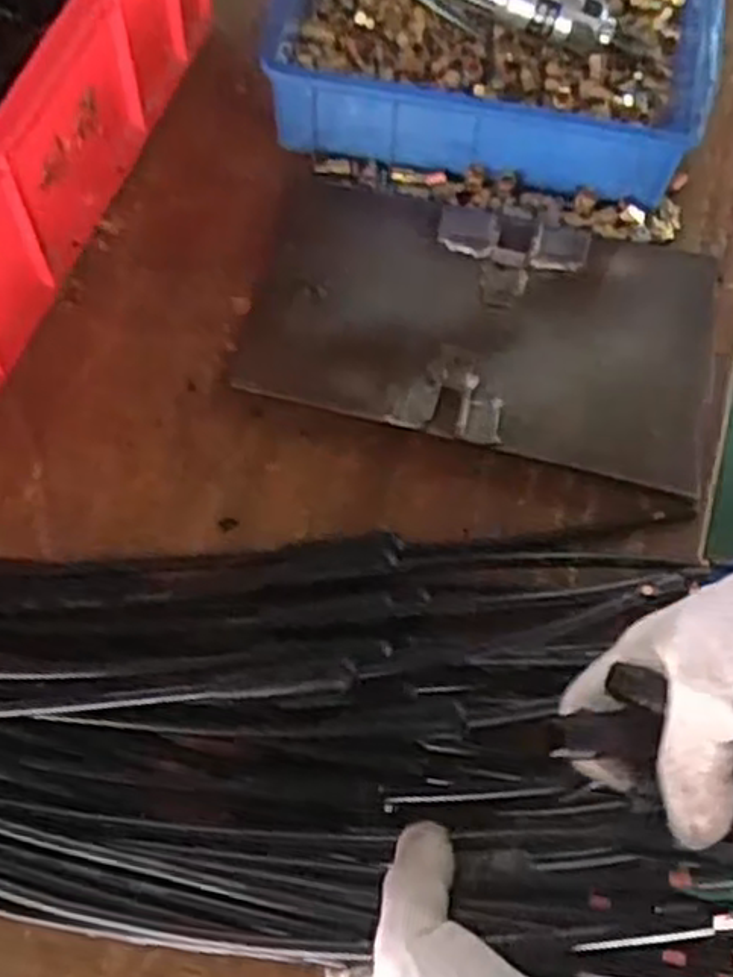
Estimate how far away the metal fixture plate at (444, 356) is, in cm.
67.8
